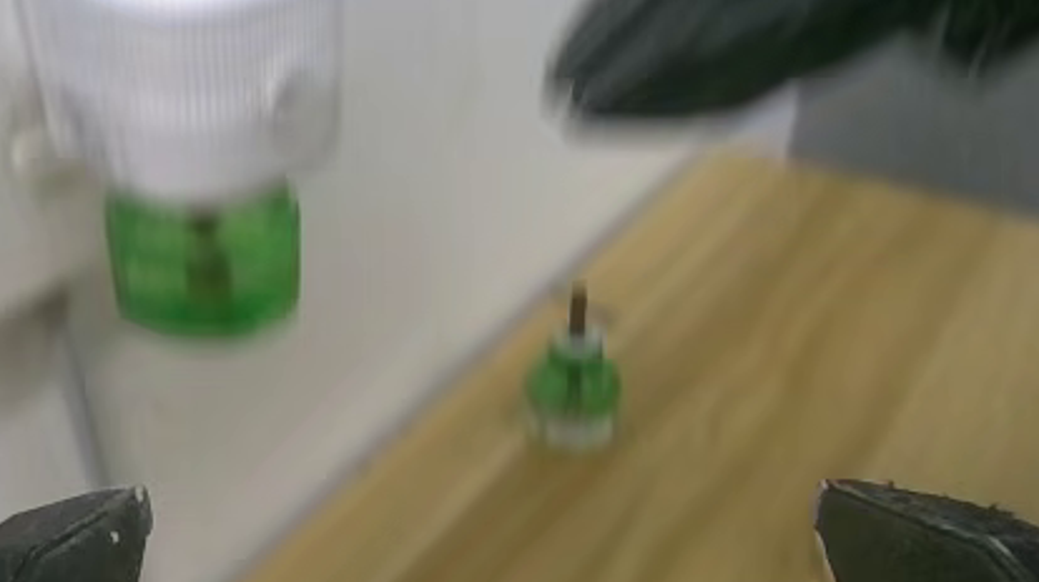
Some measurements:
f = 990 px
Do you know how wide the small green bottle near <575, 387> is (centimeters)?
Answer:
4 cm
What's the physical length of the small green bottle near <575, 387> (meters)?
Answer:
0.07 m
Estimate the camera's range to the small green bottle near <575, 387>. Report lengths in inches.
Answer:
17 in
